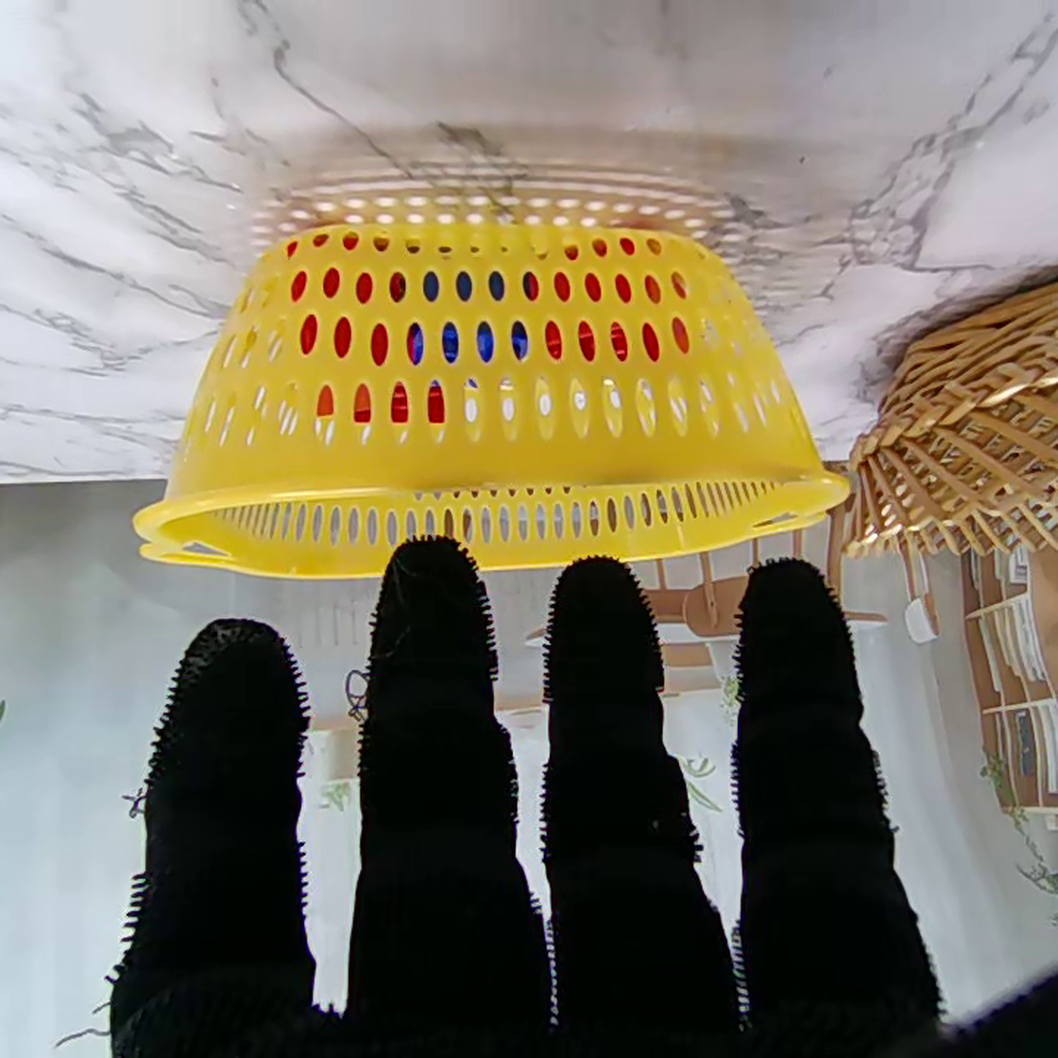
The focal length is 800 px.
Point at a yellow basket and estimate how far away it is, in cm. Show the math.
Position in the image: (492, 384)
Opposite edges: (191, 408), (787, 381)
Size in the image = sqrt((787 - 191)^2 + (408 - 381)^2) = 597 px
Physical size: about 12.7 cm
Distance = focal length * physical size / size in the image = 800 * 12.7 / 597 = 17.0 cm
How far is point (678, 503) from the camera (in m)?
0.293
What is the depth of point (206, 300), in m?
0.219
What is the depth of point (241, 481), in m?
0.147
